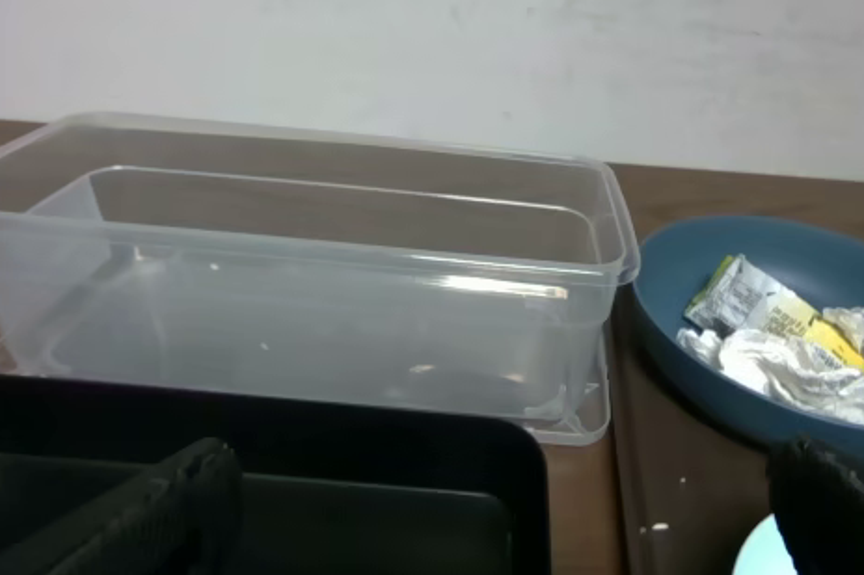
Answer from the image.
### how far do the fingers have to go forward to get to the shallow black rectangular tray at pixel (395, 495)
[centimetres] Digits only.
12

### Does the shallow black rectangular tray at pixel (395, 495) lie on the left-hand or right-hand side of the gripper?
left

